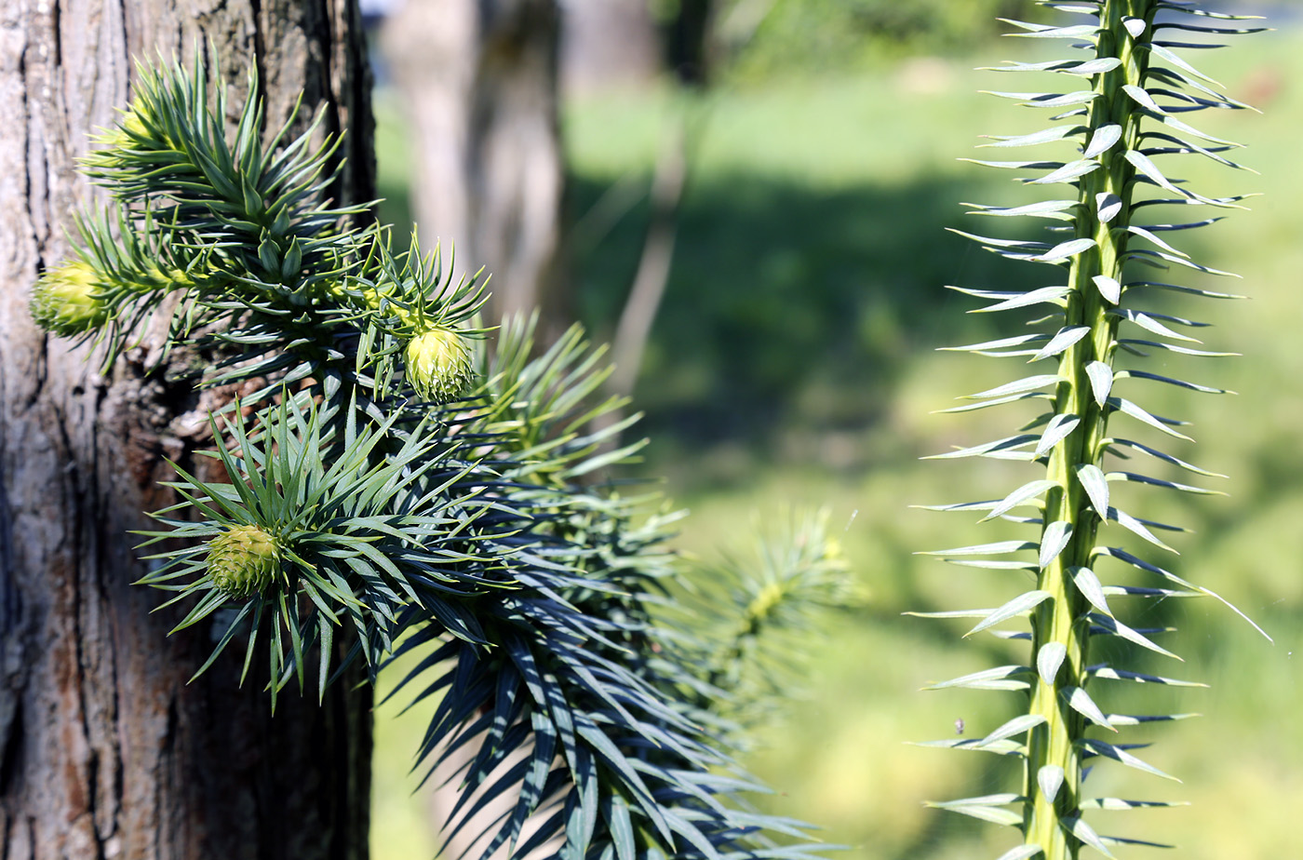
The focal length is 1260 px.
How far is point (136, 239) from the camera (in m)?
0.38
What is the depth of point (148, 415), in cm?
49.4
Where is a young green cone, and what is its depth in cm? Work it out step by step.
Location: (68, 300)
Edges: (32, 315), (98, 287)
Span in pixels = √((98 - 32)² + (315 - 287)²) = 72 px
Real span ≈ 2.1 cm
Distance from the camera = focal length · real span / span in pixels = 1260 · 2.1 / 72 = 36.8 cm
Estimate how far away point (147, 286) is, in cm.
37.4
